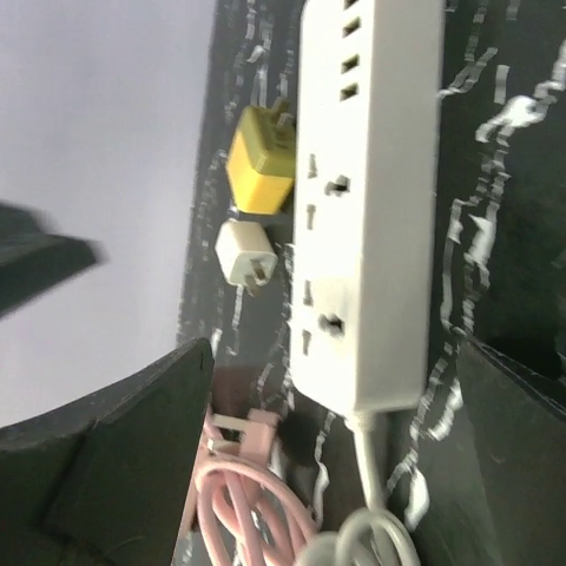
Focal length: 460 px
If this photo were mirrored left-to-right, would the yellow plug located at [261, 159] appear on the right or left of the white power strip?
Right.
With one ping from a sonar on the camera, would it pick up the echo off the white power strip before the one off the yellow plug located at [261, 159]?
Yes.
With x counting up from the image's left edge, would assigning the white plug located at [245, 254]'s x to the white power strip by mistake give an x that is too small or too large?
Too small.
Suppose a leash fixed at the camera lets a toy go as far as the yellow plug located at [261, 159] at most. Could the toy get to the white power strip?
Yes.
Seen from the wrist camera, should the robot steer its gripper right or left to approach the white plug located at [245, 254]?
Left.
